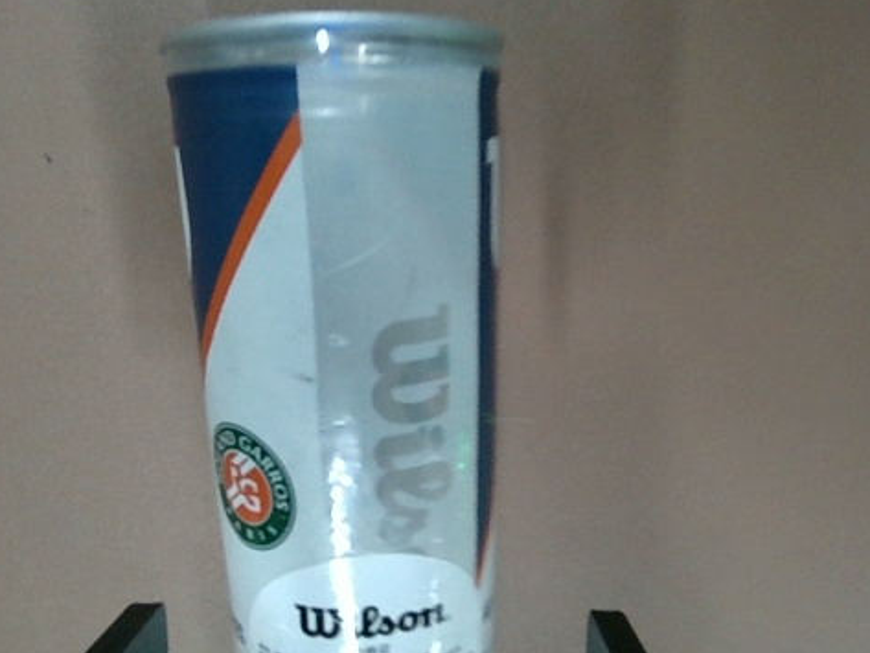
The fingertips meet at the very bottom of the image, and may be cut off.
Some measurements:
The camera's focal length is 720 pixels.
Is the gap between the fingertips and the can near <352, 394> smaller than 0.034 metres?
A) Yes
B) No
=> B) No
